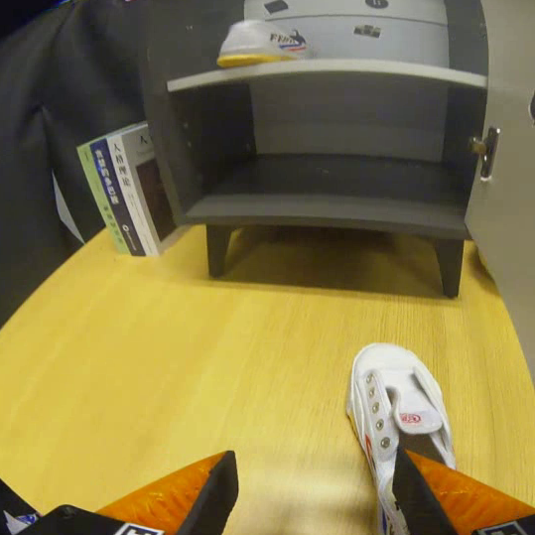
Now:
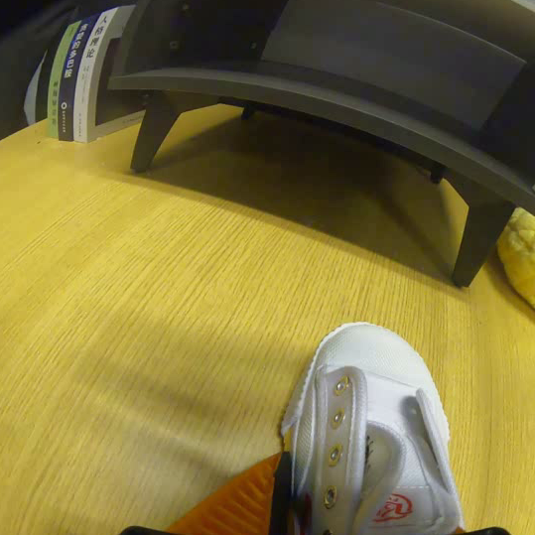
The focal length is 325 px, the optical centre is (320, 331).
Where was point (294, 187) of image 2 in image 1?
[322, 263]
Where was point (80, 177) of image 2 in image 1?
[173, 288]
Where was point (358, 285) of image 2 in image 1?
[379, 319]
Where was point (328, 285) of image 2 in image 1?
[361, 324]
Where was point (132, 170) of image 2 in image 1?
[210, 276]
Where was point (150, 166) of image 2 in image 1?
[223, 272]
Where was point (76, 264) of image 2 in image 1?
[207, 345]
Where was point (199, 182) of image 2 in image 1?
[260, 276]
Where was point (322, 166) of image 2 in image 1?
[336, 239]
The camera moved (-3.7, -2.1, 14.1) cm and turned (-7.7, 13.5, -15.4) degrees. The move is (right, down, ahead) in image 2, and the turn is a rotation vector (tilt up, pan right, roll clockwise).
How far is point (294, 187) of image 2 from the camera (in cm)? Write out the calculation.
Match in image 1: (322, 263)
Lens distortion: too large to triangulate
Estimated depth: about 27.8 cm
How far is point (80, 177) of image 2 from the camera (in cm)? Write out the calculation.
Match in image 1: (173, 288)
Lens distortion: too large to triangulate
Estimated depth: about 21.7 cm
